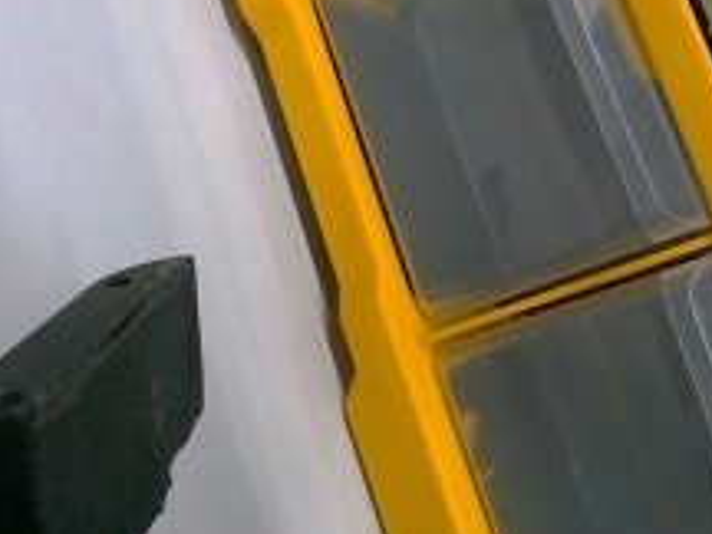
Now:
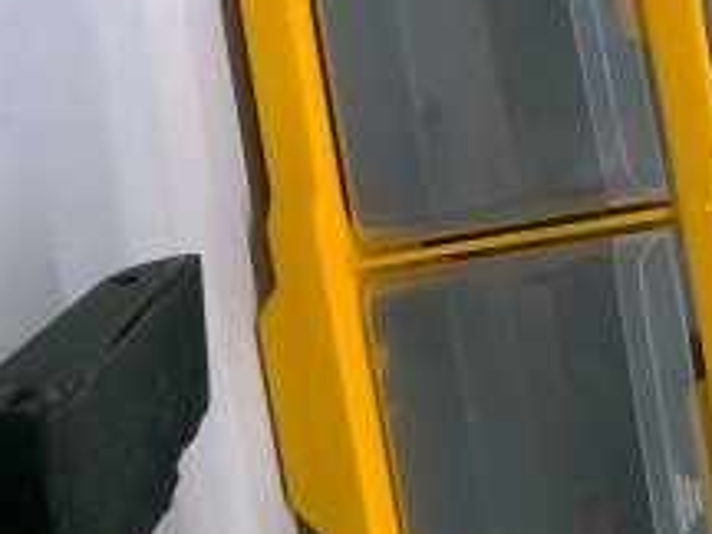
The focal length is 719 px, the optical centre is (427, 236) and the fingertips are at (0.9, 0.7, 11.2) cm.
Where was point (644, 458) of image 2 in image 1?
out of view
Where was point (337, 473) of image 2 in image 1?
out of view
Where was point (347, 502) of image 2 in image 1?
out of view
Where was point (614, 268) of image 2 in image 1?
[665, 302]
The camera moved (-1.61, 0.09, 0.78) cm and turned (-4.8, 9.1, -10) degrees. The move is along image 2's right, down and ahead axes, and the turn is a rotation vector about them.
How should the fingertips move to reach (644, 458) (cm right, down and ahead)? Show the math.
In image 1: out of view, so can't triangulate
Depth ≈ 15.6 cm
Right of the camera = (x − centre x) × depth ÷ focal length = (644 − 427) × 15.6 ÷ 719 = 4.7 cm
Down from the camera = (y − centre y) × depth ÷ focal length = (458 − 236) × 15.6 ÷ 719 = 4.8 cm
Offset = (right, down, depth) − fingertips = (4.7, 4.8, 15.6) − (0.9, 0.7, 11.2) = (3.8, 4.1, 4.4) cm
If I closed now, would that point be between the fingertips? no
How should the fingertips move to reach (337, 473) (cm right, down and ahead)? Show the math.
In image 1: out of view, so can't triangulate
Depth ≈ 17.8 cm
Right of the camera = (x − centre x) × depth ÷ focal length = (337 − 427) × 17.8 ÷ 719 = -2.2 cm
Down from the camera = (y − centre y) × depth ÷ focal length = (473 − 236) × 17.8 ÷ 719 = 5.9 cm
Offset = (right, down, depth) − fingertips = (-2.2, 5.9, 17.8) − (0.9, 0.7, 11.2) = (-3.1, 5.2, 6.6) cm
If I closed now, would that point be between the fingertips? no
